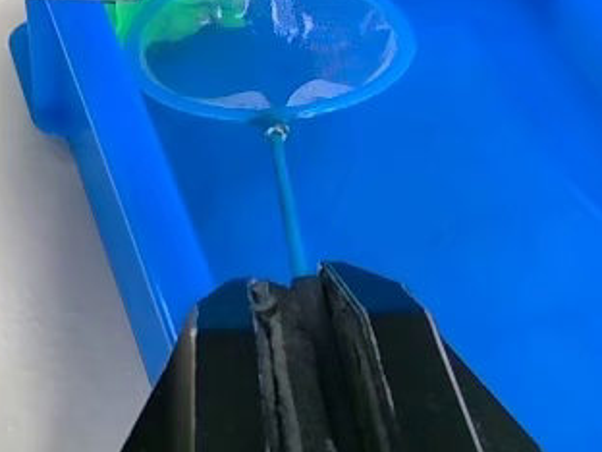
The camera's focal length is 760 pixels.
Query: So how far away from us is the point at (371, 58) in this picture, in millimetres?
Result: ~202 millimetres
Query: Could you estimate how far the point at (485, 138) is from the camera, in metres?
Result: ~0.252 metres
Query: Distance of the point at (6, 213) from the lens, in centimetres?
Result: ~21.6 centimetres
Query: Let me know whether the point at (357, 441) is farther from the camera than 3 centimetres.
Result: yes
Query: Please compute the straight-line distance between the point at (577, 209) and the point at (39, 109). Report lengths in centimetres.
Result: ~16.8 centimetres
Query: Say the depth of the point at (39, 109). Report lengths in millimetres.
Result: ~224 millimetres
